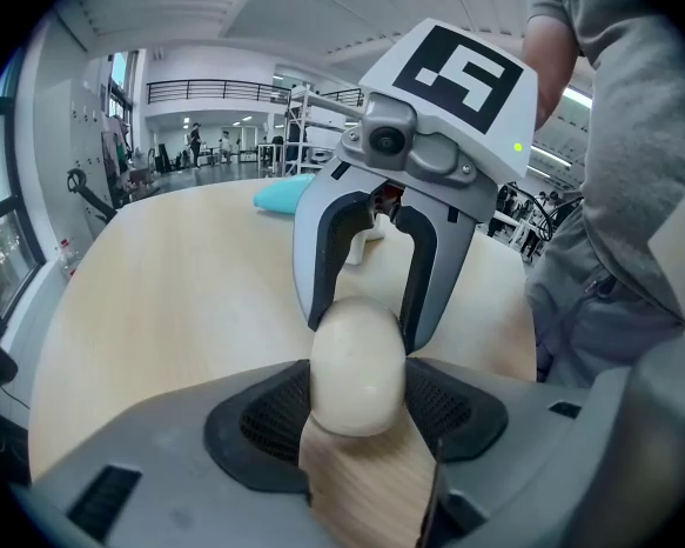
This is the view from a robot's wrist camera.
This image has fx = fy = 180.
**Seen from the camera, which is farther off, point (222, 129) or point (281, 316)?**
Point (222, 129)

**Seen from the camera, which is farther off, point (286, 160) or point (289, 345)?**
Point (286, 160)

**Seen from the camera, which is farther off, point (237, 363) or point (306, 144)?**
Point (306, 144)

**How far does the camera sit from point (269, 187), in centimeters?**
About 34.9 cm

**Between point (289, 345) and point (237, 363), what's the distance, in centimeters?**
About 4.4 cm

**In the actual world, point (281, 316) is how far from point (222, 129), in centimeters?**
About 798.6 cm

